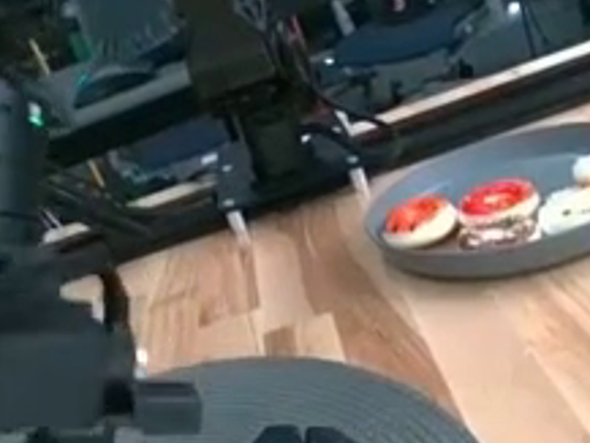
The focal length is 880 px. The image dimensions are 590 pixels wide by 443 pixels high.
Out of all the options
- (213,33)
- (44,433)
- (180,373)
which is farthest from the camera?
(213,33)

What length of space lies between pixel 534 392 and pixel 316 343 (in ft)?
0.47

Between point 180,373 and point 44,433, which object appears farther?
point 180,373

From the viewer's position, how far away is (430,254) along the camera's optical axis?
1.727 feet

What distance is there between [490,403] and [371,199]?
1.019ft

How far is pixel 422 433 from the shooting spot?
1.283 ft

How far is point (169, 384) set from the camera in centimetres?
34.9

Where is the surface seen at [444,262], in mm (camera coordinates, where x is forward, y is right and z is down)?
(521, 85, 25)

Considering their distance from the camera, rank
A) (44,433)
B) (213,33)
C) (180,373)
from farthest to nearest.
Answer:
(213,33) → (180,373) → (44,433)

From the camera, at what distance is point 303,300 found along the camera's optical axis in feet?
1.86

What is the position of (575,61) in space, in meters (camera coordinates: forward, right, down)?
(0.829, 0.248, -0.140)

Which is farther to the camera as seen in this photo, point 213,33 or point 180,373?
point 213,33

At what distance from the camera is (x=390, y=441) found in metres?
0.39

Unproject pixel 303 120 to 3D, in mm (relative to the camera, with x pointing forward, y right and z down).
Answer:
(759, 5, -83)

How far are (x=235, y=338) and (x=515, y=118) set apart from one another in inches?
13.76

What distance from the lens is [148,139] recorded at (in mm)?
1172

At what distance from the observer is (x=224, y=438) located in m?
0.44

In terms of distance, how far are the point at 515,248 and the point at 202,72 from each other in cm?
29.8

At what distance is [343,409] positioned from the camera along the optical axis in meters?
0.43

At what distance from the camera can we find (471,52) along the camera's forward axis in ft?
11.09

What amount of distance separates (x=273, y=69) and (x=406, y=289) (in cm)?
24.7

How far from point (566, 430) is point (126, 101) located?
2.945ft
